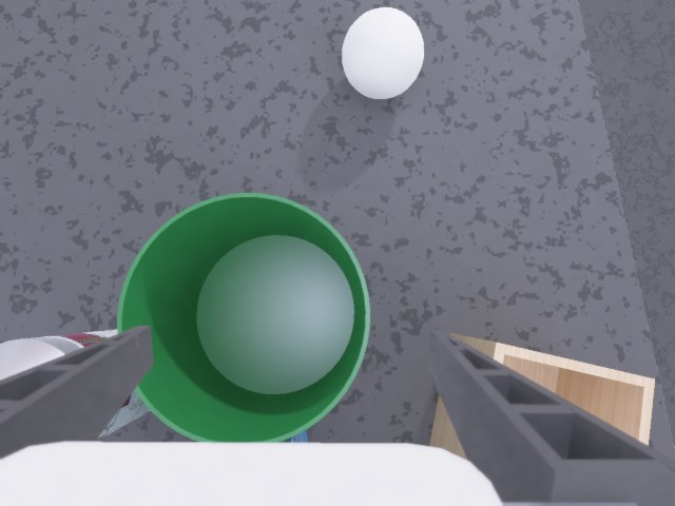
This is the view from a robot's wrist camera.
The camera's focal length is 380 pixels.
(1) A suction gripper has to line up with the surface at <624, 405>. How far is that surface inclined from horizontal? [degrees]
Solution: 90°
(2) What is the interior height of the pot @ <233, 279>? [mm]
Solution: 110 mm
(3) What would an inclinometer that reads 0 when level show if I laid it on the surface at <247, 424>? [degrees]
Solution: 90°
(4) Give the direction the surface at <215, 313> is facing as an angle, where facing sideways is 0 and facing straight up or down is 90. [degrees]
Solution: 90°
